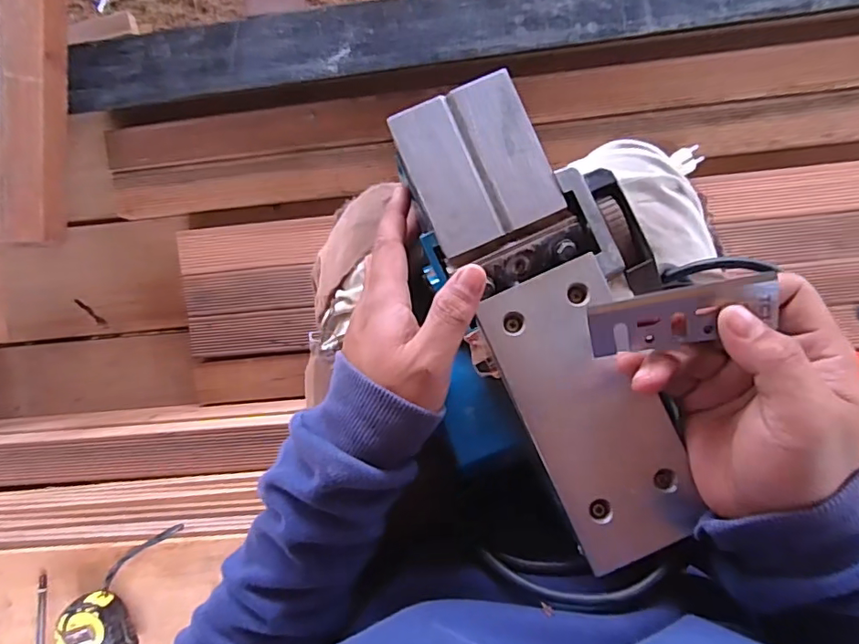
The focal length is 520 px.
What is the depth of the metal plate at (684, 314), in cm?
25.0
